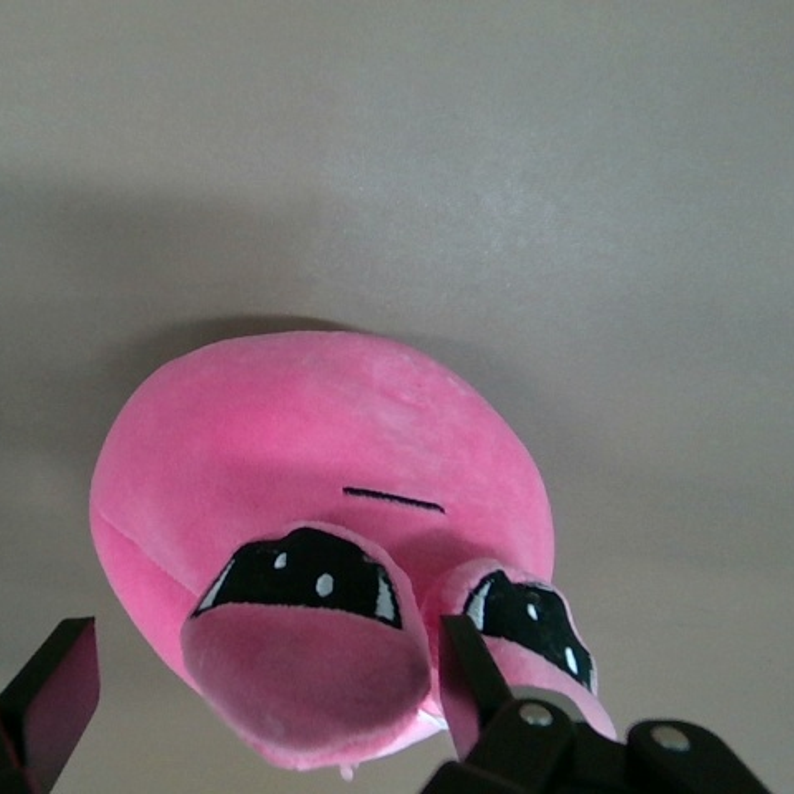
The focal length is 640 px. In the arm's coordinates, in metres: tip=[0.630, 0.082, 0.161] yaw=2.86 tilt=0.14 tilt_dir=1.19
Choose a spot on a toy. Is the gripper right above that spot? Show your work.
Toy: pixel (311, 495)
Where the gripper would land: (267, 632)
Offset right in the image ≈ 0.012 m
Offset up in the image ≈ 0.022 m
Image right, in the arm's axes = (cos(yaw), sin(yaw)) = (cos(2.86), sin(2.86)) = (-0.961, 0.278)
Image up, in the arm's axes = (-sin(yaw), cos(yaw)) = (-0.278, -0.961)
Move = offset right × image right + offset up × image up = 0.012 × (-0.961, 0.278) + 0.022 × (-0.278, -0.961) = (-0.018, -0.018) m
Target = tip + move = (0.630, 0.082) + (-0.018, -0.018) = (0.612, 0.064) m
Distance to move = √((-0.018)² + (-0.018)²) = 0.025 m
Lined up (within 0.02 m)? 0.025 ≥ 0.02, so no
